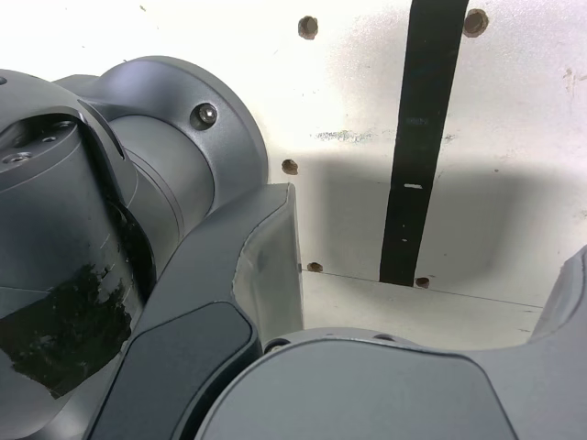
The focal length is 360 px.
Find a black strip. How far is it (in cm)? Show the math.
Location: (418, 155)
Edge pixels: (396, 135), (440, 144)
Span in the image = √((440 - 396)² + (144 - 135)²) = 45 px
Physical span ≈ 2.0 cm
Depth = focal length × physical span / span in the image = 360 × 2.0 / 45 = 16.0 cm
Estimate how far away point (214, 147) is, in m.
0.18
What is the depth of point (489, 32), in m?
0.13
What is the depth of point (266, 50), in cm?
15.9
